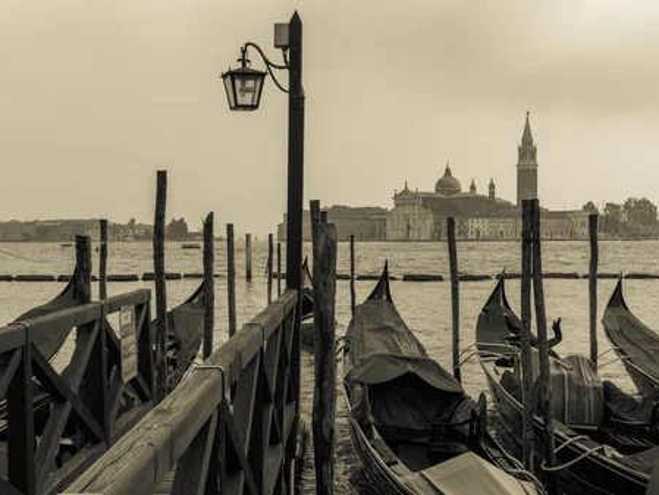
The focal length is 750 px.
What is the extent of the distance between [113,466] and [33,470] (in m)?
1.66

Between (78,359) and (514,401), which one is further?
(514,401)

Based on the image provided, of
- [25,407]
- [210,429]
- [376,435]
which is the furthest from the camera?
[376,435]

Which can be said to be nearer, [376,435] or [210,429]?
[210,429]

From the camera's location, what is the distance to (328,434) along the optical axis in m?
4.27

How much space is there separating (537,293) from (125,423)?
10.8ft

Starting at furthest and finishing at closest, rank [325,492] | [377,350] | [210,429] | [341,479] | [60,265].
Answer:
[60,265] → [377,350] → [341,479] → [325,492] → [210,429]

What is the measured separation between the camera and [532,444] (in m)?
5.31

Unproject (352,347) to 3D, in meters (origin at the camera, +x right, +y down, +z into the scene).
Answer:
(0.25, 1.07, 8.01)

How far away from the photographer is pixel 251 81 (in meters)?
4.80

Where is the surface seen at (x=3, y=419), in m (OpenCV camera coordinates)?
(-1.73, 0.91, 3.92)

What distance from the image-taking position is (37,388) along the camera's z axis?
16.4ft

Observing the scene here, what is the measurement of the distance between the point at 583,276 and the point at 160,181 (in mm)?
30007

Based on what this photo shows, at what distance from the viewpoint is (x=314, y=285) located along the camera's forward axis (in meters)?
4.35

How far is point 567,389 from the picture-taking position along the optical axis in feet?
19.2

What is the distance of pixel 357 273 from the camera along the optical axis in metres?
39.7

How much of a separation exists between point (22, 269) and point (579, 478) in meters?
51.4

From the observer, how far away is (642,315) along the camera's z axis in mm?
19708

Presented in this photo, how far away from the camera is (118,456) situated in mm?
1190

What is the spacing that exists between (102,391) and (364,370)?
8.63 feet

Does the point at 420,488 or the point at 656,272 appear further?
the point at 656,272

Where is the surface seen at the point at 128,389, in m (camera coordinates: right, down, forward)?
(-1.63, 1.16, 6.03)

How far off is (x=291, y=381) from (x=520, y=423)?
2707 millimetres
